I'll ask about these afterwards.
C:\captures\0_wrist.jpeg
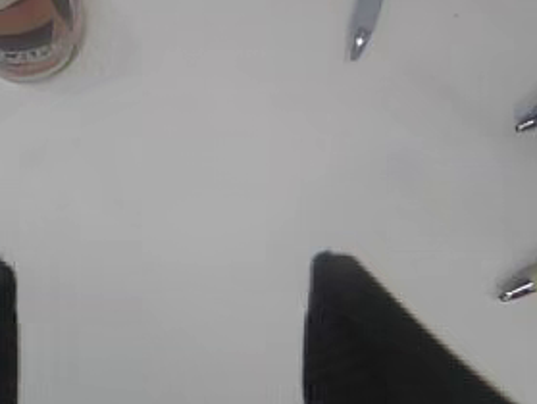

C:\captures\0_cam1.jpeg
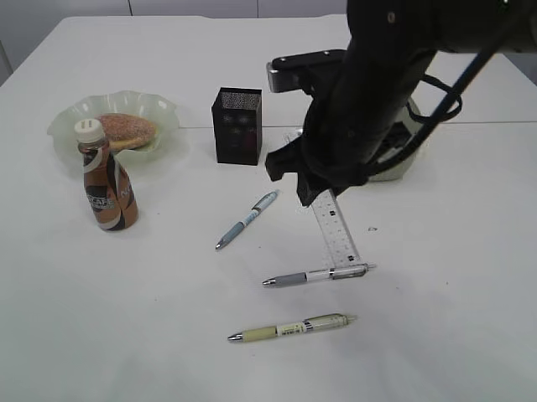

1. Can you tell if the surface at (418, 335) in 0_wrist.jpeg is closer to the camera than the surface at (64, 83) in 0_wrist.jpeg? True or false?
True
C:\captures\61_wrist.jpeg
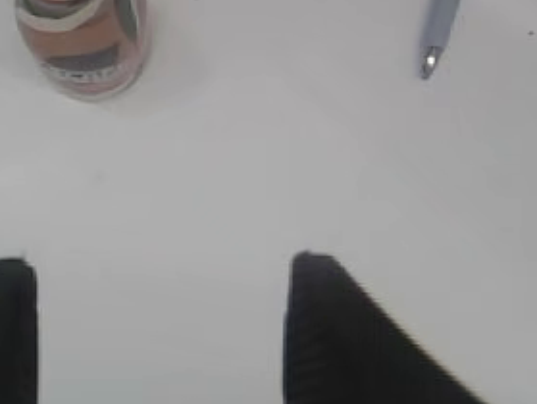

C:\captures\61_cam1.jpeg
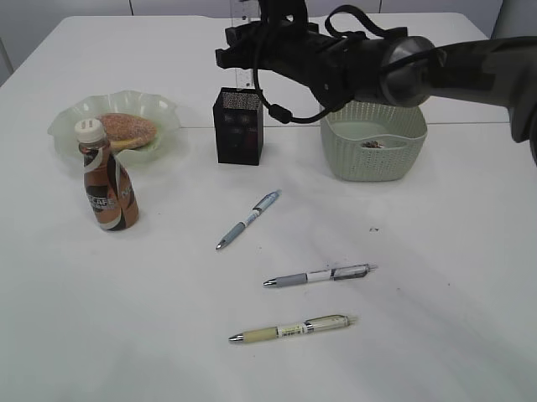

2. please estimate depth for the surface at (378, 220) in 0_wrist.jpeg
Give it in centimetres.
Approx. 47.8 cm
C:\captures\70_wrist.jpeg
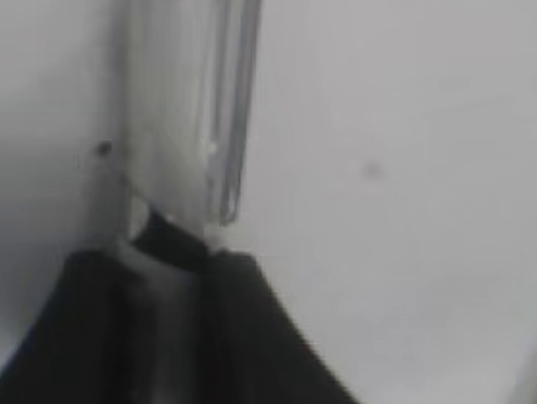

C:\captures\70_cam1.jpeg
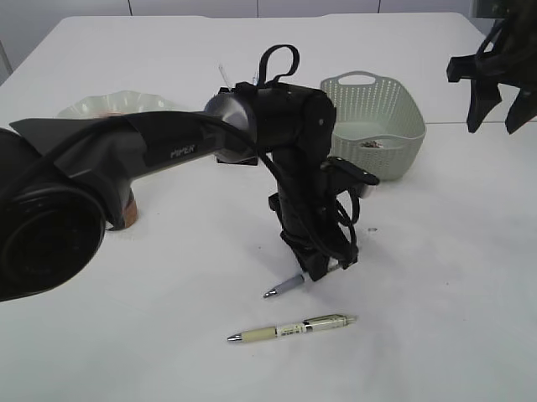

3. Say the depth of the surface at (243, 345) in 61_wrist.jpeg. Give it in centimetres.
Approx. 46.0 cm
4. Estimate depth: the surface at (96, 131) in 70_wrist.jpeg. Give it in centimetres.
Approx. 11.4 cm
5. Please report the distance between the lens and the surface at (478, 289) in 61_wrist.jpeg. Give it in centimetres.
Approx. 47.3 cm
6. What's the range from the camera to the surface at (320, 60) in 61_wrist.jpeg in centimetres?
Approx. 47.6 cm
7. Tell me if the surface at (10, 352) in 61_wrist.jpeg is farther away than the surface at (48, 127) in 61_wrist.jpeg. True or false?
False
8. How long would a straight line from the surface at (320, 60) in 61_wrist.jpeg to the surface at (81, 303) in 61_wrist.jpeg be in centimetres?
Approx. 16.7 cm
